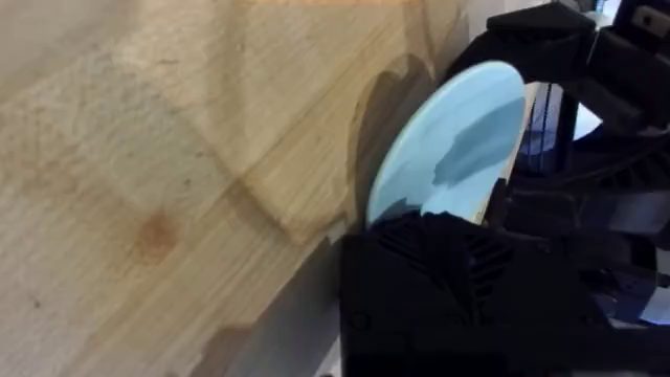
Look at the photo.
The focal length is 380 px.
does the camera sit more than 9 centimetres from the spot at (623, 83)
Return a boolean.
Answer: True
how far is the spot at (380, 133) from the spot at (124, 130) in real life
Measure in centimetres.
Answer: 12.3 centimetres.
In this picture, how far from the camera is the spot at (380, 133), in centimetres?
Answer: 18.3 centimetres.
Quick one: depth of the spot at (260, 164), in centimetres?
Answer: 11.6 centimetres.
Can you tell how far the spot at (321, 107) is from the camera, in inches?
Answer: 5.5 inches.
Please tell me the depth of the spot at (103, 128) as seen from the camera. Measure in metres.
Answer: 0.077 metres.
